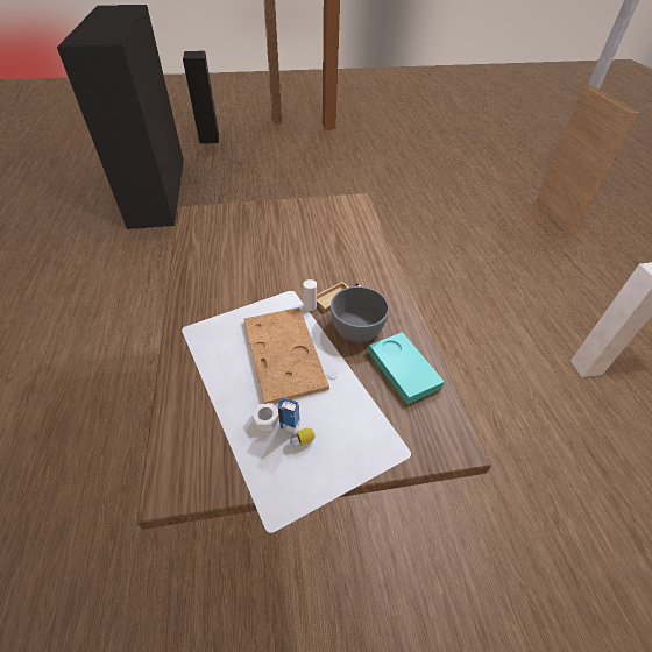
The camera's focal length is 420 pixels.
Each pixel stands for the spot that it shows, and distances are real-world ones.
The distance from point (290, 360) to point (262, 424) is 6 in.
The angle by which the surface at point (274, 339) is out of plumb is 90°.
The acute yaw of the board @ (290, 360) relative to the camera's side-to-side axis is 73°.
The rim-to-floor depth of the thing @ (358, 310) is 2 in.
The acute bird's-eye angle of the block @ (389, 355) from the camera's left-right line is 63°.
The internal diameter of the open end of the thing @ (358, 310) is 4 in.
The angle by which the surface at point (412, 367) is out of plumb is 90°.
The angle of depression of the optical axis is 47°.
